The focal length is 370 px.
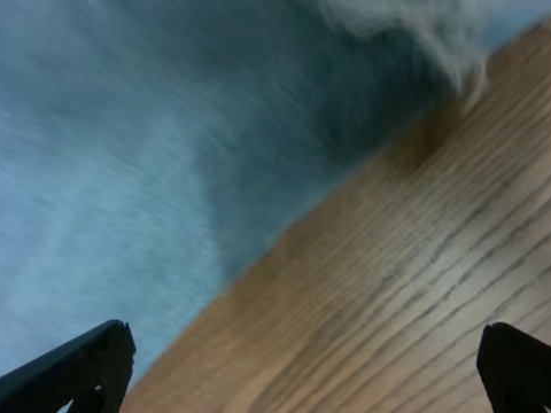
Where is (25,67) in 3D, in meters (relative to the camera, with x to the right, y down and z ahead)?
(-0.097, -0.054, 0.152)

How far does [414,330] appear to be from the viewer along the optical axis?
0.159 metres

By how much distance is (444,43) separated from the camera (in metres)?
0.115

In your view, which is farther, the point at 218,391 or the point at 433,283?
the point at 218,391

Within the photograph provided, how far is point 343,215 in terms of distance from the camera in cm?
14.6

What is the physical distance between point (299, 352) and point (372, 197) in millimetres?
86

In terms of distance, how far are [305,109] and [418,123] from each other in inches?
1.58

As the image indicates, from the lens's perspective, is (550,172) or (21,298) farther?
(21,298)

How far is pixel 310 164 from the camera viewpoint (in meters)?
0.141

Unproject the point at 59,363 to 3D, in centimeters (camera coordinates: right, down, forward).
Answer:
(-4.0, 2.9, 7.2)

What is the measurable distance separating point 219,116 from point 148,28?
39 millimetres

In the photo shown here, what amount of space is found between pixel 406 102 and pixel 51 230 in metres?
0.166

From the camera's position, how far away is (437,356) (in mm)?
162

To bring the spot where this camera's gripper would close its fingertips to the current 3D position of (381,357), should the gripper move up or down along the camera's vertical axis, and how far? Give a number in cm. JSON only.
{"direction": "down", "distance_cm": 3.5}

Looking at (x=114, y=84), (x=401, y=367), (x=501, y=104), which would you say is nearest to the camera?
(x=501, y=104)

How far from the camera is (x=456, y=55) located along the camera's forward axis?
116mm

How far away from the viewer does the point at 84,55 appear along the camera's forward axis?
0.474ft

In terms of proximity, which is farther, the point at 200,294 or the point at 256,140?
the point at 200,294

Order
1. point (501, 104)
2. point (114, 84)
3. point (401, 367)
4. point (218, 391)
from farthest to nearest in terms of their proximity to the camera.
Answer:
point (218, 391)
point (401, 367)
point (114, 84)
point (501, 104)

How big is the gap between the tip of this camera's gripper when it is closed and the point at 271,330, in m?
0.085

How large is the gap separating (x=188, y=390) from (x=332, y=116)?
6.43 inches

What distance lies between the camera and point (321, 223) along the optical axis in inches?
5.88

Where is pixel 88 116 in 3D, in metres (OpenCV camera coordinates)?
(-0.074, -0.036, 0.154)

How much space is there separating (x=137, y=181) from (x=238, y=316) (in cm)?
7.5

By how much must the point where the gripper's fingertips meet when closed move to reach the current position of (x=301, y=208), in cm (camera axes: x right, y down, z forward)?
(0.3, -3.4, 5.4)

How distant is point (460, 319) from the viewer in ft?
0.500

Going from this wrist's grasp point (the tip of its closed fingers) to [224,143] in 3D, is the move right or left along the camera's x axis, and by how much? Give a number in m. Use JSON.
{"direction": "left", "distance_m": 0.027}
